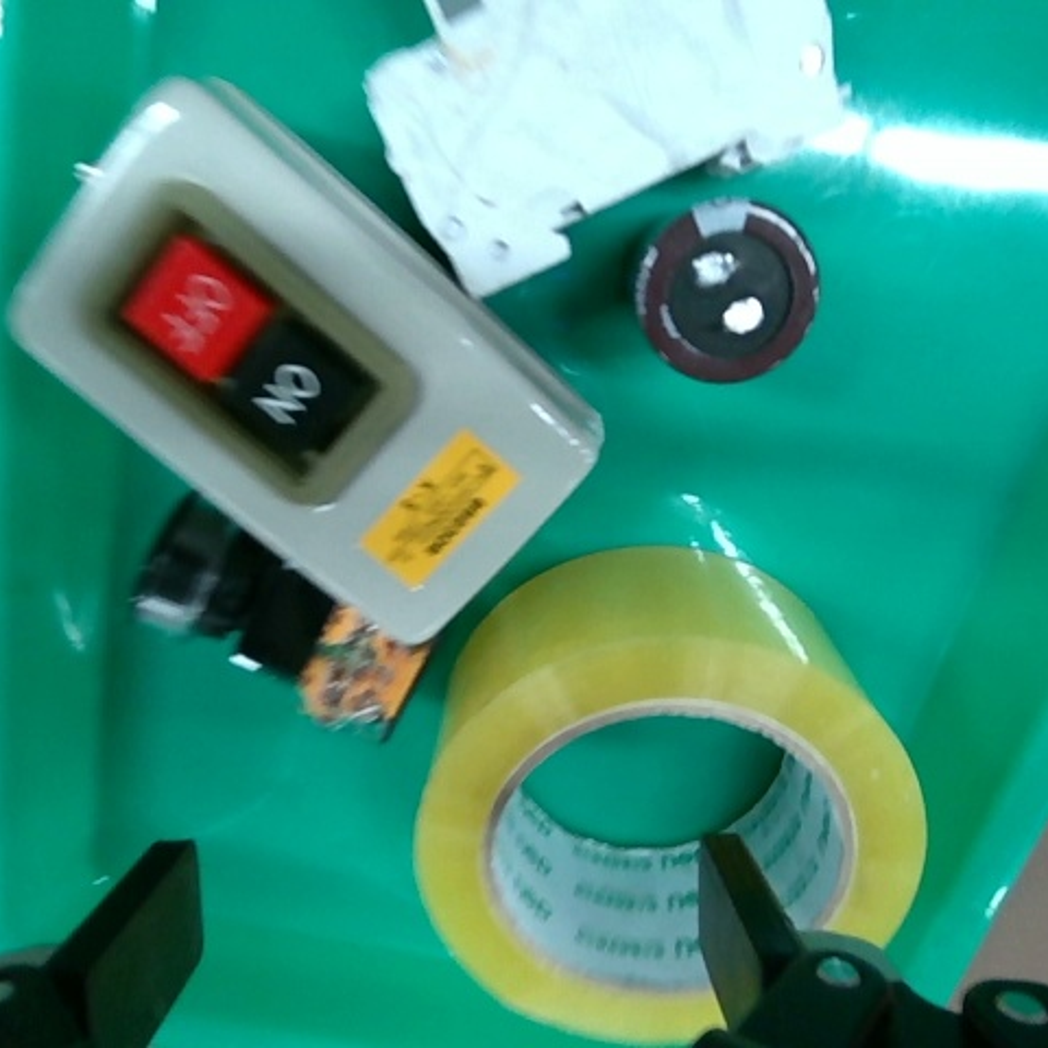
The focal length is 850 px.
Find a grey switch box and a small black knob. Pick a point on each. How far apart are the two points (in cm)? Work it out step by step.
Grey switch box: pixel (304, 415), depth ≈ 14.6 cm
Small black knob: pixel (728, 287), depth ≈ 14.1 cm
Difference across the image ≈ 7.5 cm
Depth difference = 14.6 - 14.1 = 0.5 cm
Total distance = sqrt(difference across the image^2 + depth difference^2) = sqrt(7.5^2 + 0.5^2) = 7.5 cm
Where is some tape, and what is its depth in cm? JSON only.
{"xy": [677, 765], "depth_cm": 22.8}
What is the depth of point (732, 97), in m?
0.14
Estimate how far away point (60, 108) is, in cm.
16.1
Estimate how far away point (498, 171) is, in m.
0.15
